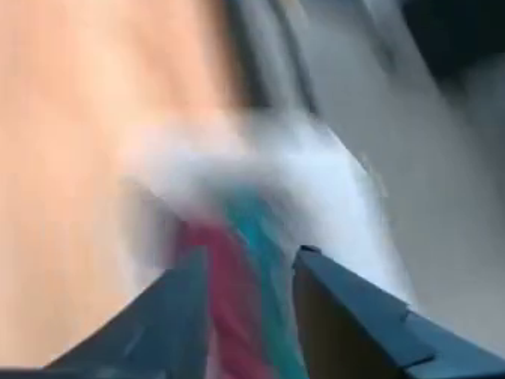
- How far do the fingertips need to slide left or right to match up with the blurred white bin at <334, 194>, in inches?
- right by 2.4 inches
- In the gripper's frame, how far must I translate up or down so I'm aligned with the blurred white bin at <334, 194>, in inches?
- down by 2.0 inches
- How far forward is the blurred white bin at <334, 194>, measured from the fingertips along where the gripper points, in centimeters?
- ~16.4 centimeters
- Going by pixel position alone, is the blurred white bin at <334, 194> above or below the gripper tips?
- above
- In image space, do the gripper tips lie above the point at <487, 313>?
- yes
